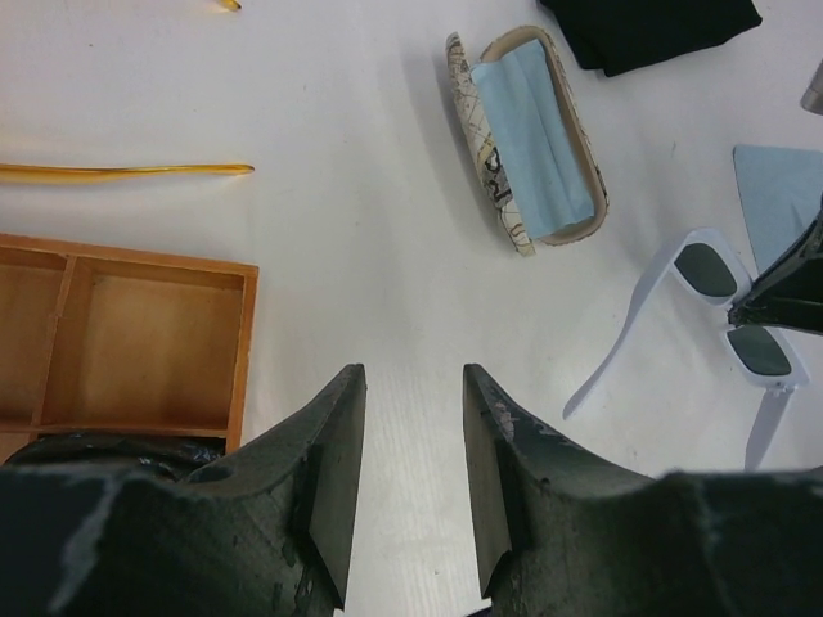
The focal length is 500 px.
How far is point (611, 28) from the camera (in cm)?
40.6
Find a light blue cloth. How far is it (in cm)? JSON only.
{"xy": [516, 89], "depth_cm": 36.8}
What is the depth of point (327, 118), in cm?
34.1
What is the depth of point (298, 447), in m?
0.084
